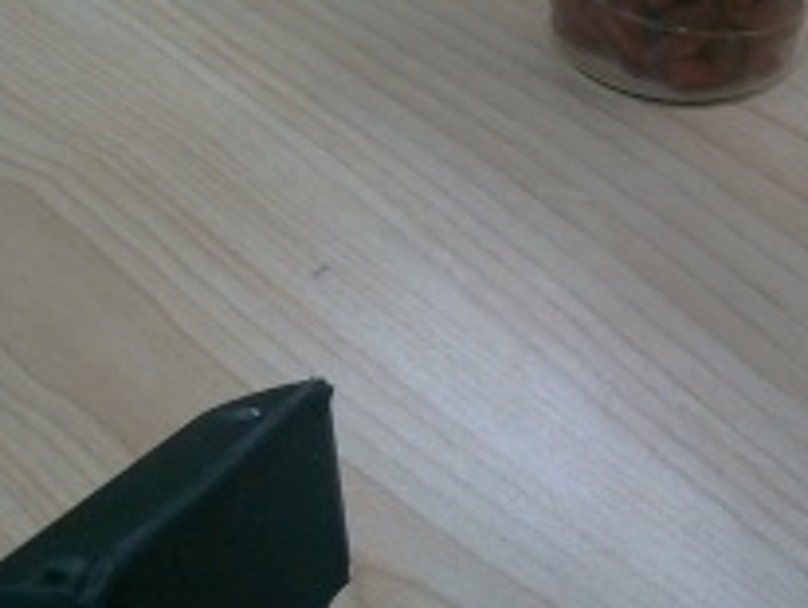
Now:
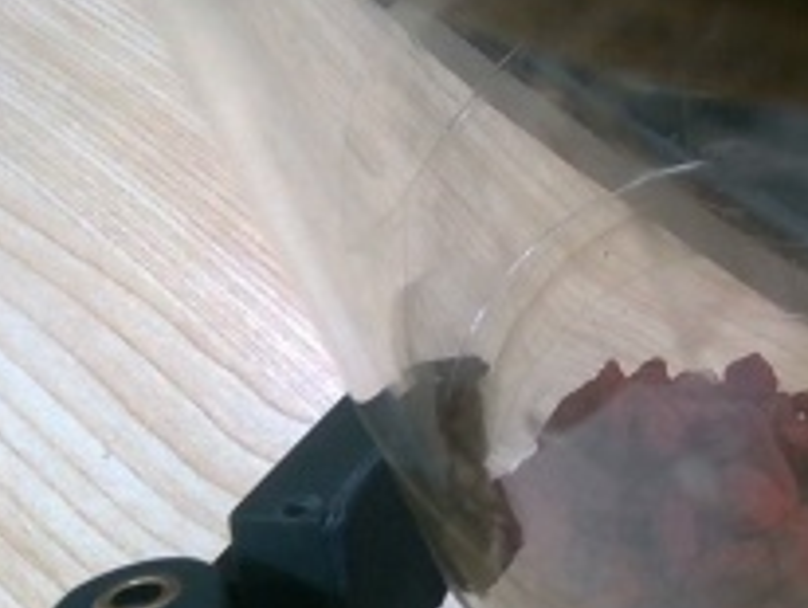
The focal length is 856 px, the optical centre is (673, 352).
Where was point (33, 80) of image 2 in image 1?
out of view
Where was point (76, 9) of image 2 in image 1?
out of view
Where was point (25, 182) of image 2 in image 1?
out of view
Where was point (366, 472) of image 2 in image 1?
on the gripper
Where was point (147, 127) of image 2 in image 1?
out of view
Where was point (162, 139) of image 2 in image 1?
out of view
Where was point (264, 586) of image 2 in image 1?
on the gripper
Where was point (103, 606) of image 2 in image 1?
on the gripper
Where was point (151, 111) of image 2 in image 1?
out of view
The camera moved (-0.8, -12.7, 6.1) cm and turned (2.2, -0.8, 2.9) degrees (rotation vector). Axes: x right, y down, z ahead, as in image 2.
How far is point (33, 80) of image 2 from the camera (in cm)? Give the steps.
In image 1: out of view, so can't triangulate
Depth ≈ 23.0 cm
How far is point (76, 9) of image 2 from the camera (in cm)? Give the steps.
In image 1: out of view, so can't triangulate
Depth ≈ 24.9 cm
